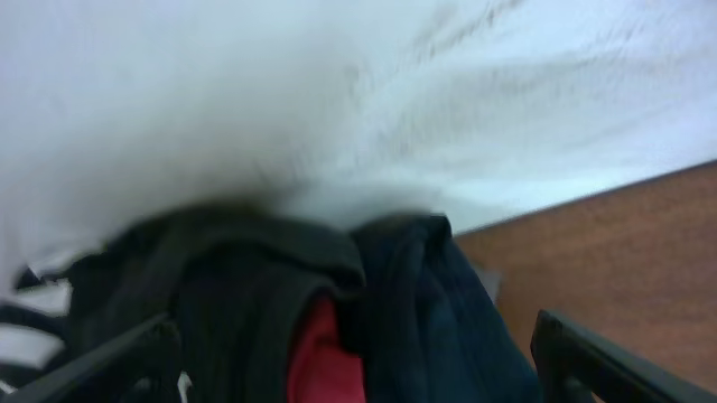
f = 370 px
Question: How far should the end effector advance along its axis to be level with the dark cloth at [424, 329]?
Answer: Roughly 6.0 cm.

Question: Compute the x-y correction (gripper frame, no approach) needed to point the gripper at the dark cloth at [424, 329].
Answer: 3.2 cm right / 6.0 cm down.

